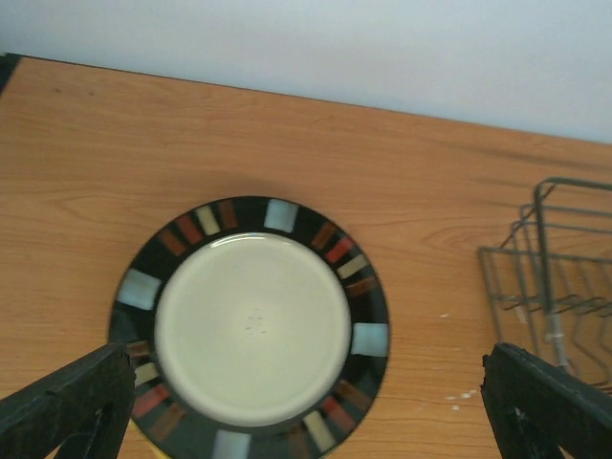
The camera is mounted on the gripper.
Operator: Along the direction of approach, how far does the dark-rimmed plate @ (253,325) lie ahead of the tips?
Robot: Approx. 0.180 m.
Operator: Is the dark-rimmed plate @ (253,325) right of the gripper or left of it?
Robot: Left for the dark-rimmed plate @ (253,325).
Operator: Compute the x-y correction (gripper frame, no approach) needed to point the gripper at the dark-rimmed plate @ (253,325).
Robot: You'd move 0.045 m to the left and 0.132 m down.
